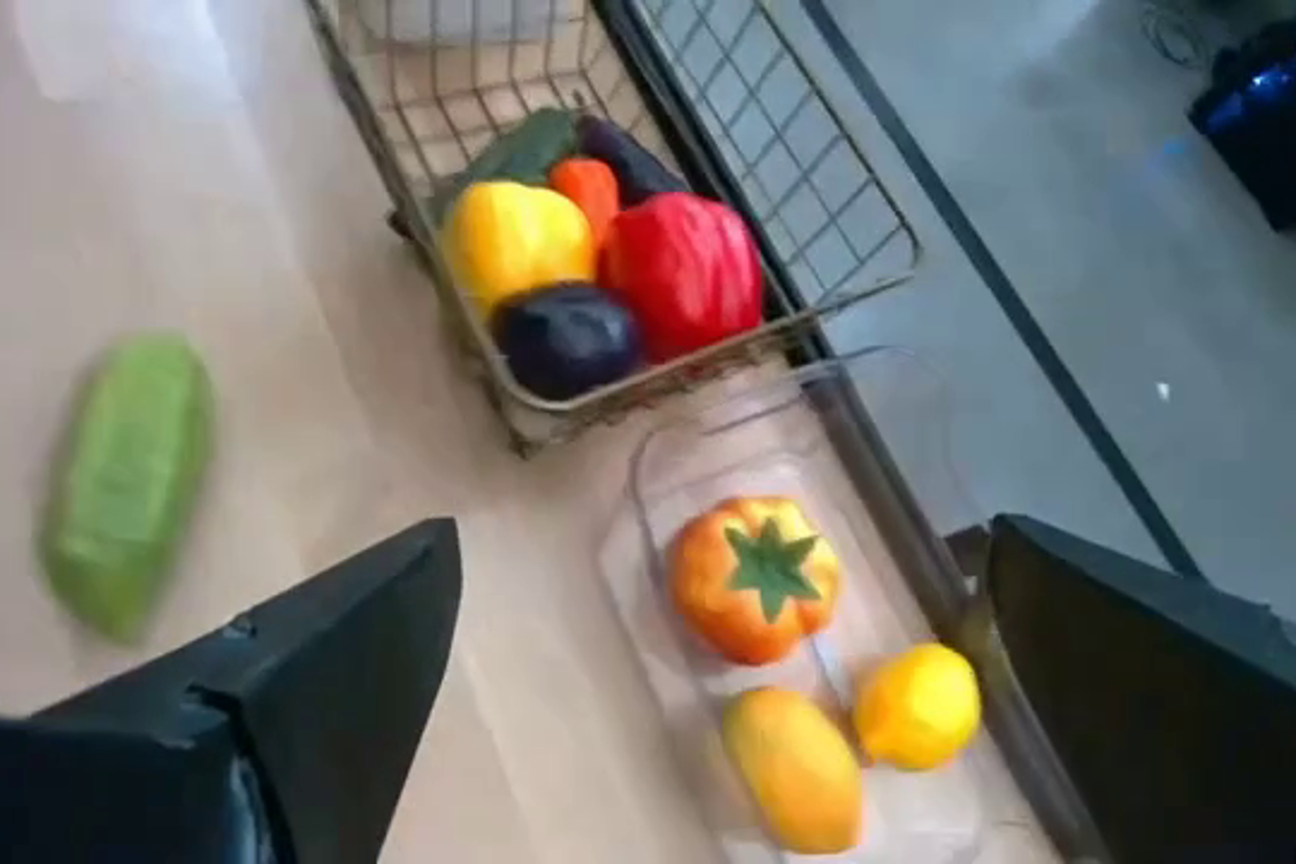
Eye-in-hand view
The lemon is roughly 2.3 in across.
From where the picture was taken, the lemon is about 14.3 in away.
